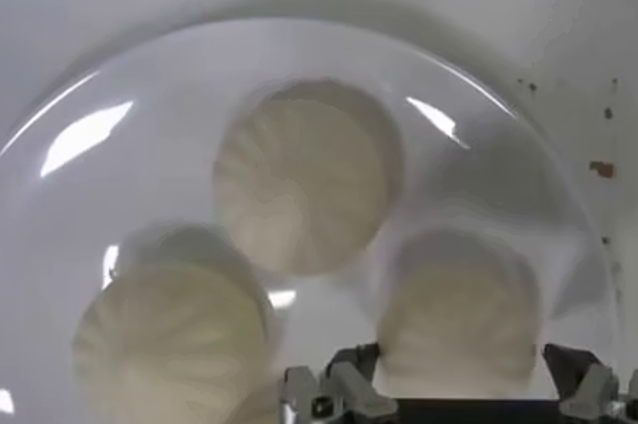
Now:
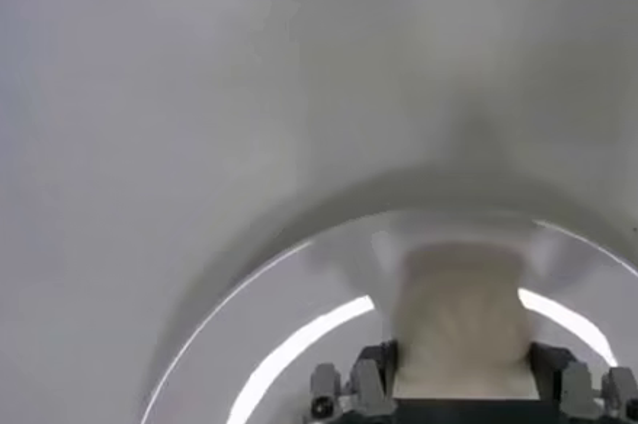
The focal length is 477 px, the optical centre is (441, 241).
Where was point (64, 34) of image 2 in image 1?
out of view
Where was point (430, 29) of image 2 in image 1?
out of view
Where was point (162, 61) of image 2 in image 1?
out of view
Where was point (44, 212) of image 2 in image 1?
out of view
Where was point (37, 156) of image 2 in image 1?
out of view
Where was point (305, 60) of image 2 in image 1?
out of view
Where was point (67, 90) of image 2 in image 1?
out of view
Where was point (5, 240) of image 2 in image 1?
out of view
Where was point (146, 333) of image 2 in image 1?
out of view
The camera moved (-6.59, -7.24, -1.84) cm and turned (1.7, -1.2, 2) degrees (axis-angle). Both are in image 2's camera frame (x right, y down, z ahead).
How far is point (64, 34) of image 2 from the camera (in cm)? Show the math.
In image 1: out of view, so can't triangulate
Depth by eye ≈ 23.9 cm
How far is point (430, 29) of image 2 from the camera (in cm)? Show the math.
In image 1: out of view, so can't triangulate
Depth by eye ≈ 25.5 cm
